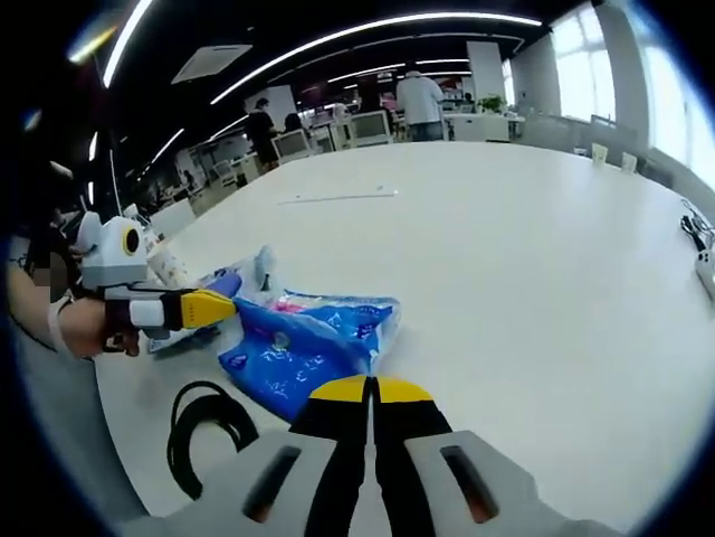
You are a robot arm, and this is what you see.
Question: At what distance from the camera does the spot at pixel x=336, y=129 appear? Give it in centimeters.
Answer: 337.5 cm

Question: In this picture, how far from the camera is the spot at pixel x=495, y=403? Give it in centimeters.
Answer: 11.8 cm

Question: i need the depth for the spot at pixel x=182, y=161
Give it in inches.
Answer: 149.5 in

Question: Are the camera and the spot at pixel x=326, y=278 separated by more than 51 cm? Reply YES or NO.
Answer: NO

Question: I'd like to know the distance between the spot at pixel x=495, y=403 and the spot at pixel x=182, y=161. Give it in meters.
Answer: 6.346 m

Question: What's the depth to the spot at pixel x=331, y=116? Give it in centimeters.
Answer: 305.7 cm

